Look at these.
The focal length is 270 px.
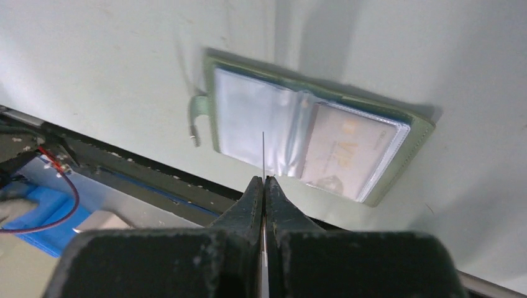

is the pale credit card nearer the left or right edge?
Right
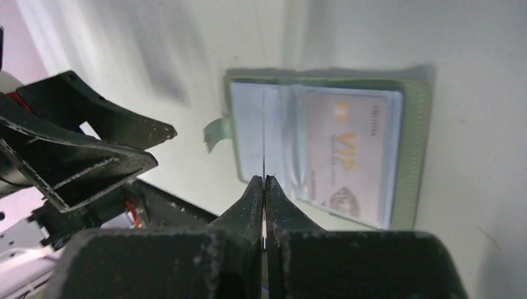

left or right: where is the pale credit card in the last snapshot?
Right
